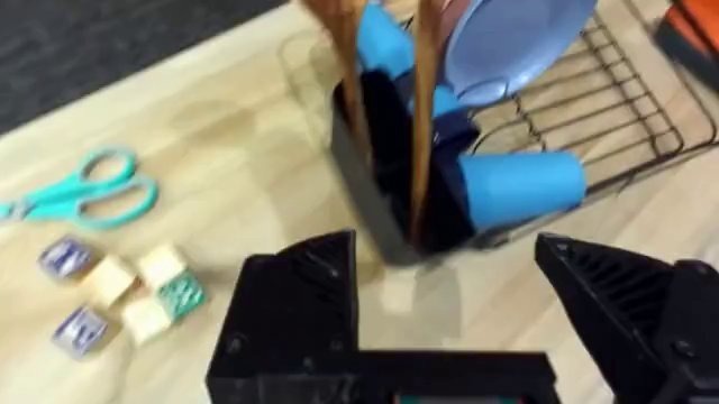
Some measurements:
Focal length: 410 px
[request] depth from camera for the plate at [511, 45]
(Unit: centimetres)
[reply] 43.4
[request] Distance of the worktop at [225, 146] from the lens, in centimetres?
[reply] 41.3
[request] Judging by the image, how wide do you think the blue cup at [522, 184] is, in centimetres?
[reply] 5.9
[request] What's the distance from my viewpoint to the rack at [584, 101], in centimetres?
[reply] 51.5
